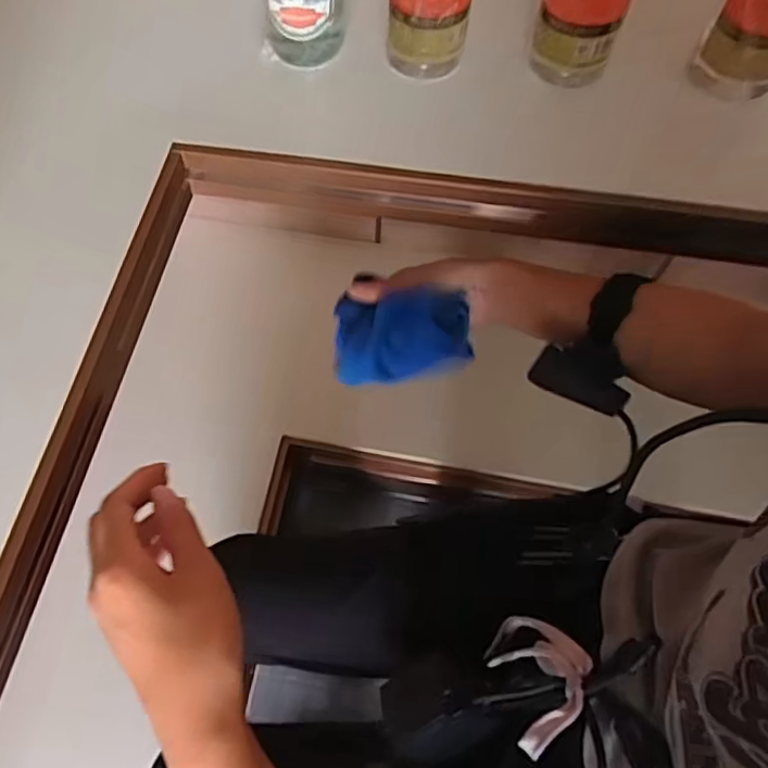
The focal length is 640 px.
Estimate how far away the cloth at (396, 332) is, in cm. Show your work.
Endpoints: (335, 337), (471, 337)
Physical span ≈ 12.0 cm
Apparent span = 471 − 335 = 136 px
Depth = focal length × physical span ÷ apparent span = 640 × 12.0 ÷ 136 = 56.5 cm
